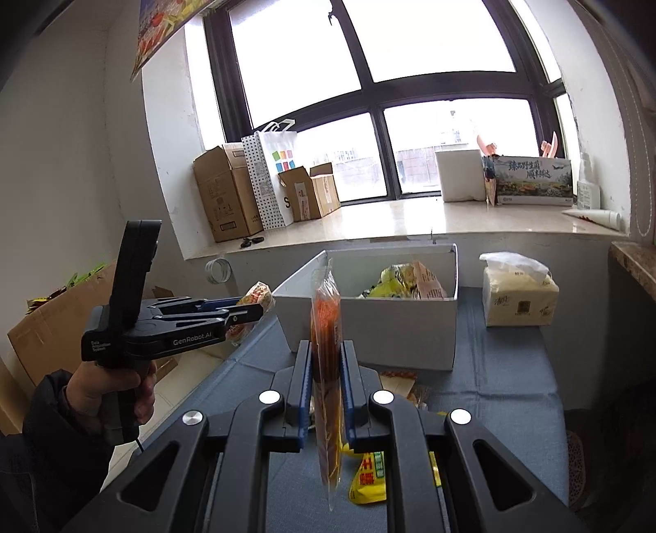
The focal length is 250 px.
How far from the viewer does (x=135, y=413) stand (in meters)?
0.164

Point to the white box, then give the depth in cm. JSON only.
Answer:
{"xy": [390, 324], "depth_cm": 32.4}

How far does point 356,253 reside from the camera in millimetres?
528

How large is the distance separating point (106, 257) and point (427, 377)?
1.614m

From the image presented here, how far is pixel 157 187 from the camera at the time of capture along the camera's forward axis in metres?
0.805

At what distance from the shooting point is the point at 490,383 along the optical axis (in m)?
0.267

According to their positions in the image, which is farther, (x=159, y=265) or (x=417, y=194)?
(x=159, y=265)

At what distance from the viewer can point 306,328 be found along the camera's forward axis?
1.315 ft

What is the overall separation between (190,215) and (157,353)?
37.85 inches

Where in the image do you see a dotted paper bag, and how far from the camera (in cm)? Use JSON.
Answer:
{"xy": [273, 181], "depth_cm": 88.9}

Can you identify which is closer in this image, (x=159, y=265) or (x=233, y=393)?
(x=233, y=393)

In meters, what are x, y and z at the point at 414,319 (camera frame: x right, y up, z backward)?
(0.116, -0.045, -0.304)

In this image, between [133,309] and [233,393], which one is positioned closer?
[133,309]

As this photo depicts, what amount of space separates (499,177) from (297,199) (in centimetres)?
73.3

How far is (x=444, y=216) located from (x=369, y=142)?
1.903 ft

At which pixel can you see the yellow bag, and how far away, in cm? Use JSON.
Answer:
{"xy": [256, 297], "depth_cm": 26.6}

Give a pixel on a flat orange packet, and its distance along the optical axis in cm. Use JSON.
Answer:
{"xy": [326, 369], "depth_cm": 10.2}

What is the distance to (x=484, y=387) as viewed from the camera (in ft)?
0.871

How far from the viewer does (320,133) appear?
1019 mm

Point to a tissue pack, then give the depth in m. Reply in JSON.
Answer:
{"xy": [519, 295], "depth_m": 0.315}

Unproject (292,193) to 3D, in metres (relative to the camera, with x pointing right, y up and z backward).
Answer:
(-0.118, 0.350, -0.934)

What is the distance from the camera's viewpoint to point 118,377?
13.9 cm
